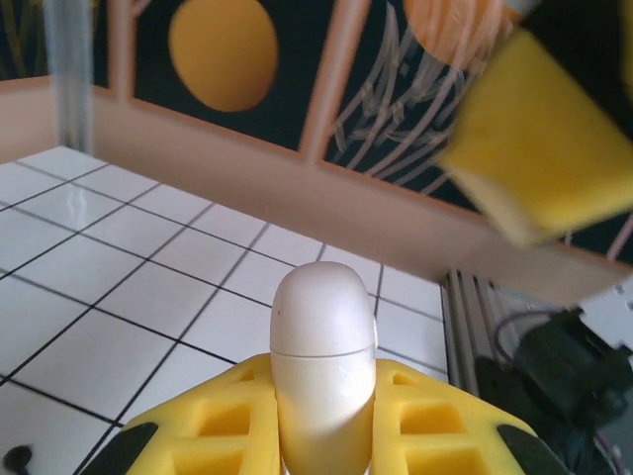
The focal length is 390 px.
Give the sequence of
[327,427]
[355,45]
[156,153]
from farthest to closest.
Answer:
[156,153] > [355,45] > [327,427]

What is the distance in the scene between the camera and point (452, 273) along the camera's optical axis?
685 mm

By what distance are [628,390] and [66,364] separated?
1.606 feet

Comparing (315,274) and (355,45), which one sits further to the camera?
(355,45)

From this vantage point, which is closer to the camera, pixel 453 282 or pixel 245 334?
pixel 245 334

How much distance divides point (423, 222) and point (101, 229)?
49.5cm

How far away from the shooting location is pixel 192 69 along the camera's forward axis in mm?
634

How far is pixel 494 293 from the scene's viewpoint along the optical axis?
26.16 inches

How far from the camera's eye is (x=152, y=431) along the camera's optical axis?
0.061 m

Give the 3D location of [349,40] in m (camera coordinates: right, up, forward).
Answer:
(0.051, 0.291, 0.568)

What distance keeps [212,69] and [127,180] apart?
0.229m

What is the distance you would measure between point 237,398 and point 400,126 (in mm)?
593

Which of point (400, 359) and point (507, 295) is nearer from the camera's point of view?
point (400, 359)

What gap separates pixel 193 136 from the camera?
26.97 inches

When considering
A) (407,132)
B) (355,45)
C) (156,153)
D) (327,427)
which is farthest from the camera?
(156,153)

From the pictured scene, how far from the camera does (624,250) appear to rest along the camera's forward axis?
2.029 ft

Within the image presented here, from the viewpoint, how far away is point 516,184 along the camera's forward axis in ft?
0.250

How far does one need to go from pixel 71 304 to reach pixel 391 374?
0.425 metres

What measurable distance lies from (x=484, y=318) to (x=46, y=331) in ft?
1.849

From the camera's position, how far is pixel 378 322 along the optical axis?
517 mm

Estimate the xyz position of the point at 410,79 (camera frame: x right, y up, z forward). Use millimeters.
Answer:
(142, 235, 573)

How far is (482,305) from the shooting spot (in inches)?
24.59

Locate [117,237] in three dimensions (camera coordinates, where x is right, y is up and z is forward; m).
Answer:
(-0.262, 0.002, 0.516)
